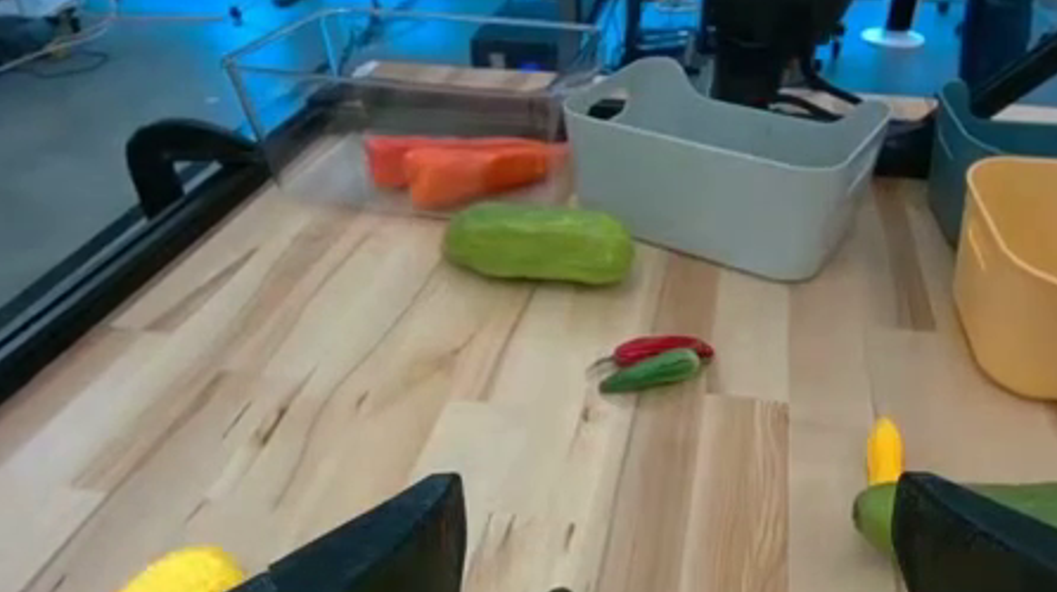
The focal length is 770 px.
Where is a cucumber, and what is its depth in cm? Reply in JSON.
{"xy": [515, 240], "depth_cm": 46.8}
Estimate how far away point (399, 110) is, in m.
0.65
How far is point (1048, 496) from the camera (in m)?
0.30
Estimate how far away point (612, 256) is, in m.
0.46
